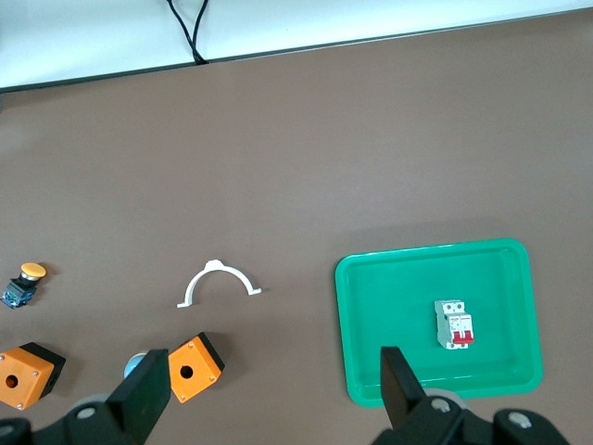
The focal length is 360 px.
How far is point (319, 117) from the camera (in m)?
0.661
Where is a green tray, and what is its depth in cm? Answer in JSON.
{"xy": [372, 370], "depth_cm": 64.1}
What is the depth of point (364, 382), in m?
0.640
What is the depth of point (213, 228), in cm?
66.2
